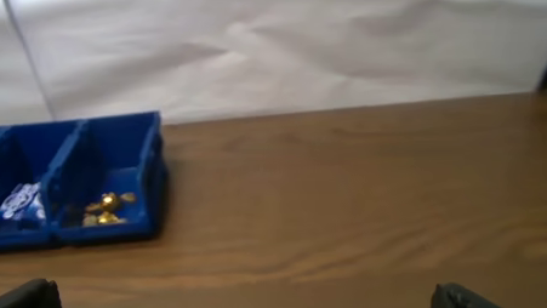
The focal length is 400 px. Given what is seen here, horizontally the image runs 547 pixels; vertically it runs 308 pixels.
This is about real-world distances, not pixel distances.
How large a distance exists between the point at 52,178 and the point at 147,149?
0.098 m

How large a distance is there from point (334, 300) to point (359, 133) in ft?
1.002

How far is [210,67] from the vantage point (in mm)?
600

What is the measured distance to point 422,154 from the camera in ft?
1.791

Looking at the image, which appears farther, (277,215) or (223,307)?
(277,215)

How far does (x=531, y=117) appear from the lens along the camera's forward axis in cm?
62.9

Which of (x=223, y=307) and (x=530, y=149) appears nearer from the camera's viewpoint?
(x=223, y=307)

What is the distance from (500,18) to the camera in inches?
24.28

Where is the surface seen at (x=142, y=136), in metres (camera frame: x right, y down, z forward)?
(-0.172, -0.023, 0.512)

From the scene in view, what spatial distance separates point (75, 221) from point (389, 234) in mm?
335

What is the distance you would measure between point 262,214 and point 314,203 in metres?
0.063

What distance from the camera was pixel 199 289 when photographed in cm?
36.3

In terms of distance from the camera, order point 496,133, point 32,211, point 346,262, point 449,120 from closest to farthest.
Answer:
point 346,262, point 32,211, point 496,133, point 449,120

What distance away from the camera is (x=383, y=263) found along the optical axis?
15.13 inches

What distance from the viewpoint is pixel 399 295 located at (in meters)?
0.354

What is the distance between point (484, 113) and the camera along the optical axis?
0.642 metres

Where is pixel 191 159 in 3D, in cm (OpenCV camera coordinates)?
(-11.8, 0.8, 55.8)

